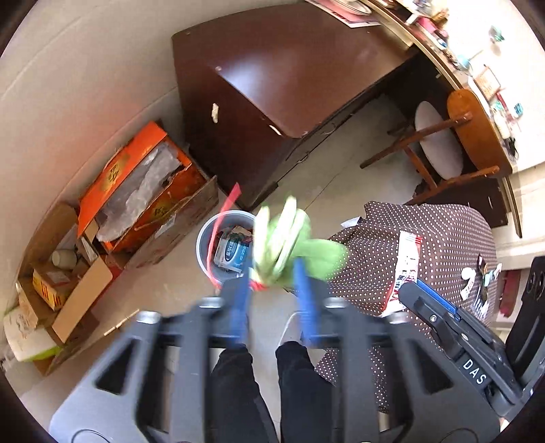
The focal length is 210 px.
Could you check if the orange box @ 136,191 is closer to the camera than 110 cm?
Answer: yes
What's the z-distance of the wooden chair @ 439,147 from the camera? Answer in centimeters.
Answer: Estimated at 81.4 cm.
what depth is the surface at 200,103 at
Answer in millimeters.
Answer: It's 462 mm away.
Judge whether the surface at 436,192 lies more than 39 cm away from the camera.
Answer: yes
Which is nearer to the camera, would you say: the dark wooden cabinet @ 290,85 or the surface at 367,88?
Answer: The nearer one is the dark wooden cabinet @ 290,85.
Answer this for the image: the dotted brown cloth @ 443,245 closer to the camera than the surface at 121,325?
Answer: yes
